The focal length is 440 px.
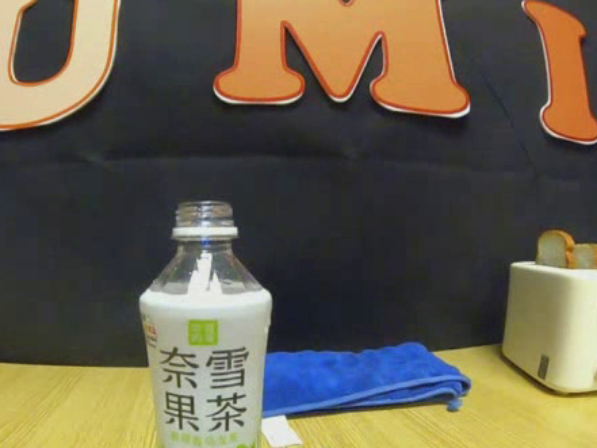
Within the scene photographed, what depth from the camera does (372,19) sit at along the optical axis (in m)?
0.442

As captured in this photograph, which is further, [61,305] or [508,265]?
[508,265]

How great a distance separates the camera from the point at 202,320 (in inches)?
5.01

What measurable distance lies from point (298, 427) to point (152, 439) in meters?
0.109

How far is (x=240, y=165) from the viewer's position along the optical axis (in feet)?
1.347

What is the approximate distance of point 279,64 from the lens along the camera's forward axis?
414 millimetres

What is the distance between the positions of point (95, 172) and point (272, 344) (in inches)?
10.55

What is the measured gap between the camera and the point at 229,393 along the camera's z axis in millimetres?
131

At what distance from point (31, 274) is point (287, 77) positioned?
0.348m

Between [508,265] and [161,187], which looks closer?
[161,187]

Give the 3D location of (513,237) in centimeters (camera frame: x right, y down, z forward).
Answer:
(27.4, 1.0, 50.0)

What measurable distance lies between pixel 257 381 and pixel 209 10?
426mm

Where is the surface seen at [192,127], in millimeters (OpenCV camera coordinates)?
(-98, -107, 400)

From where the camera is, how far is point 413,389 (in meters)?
0.332

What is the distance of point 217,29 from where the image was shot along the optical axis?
407 mm

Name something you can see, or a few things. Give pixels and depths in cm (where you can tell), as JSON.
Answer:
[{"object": "toaster", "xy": [570, 324], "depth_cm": 33.1}, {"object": "water bottle", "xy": [207, 393]}, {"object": "folded towel", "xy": [362, 378], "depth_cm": 34.3}]

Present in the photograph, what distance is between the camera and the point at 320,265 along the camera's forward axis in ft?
1.421

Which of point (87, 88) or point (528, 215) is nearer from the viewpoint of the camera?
point (87, 88)
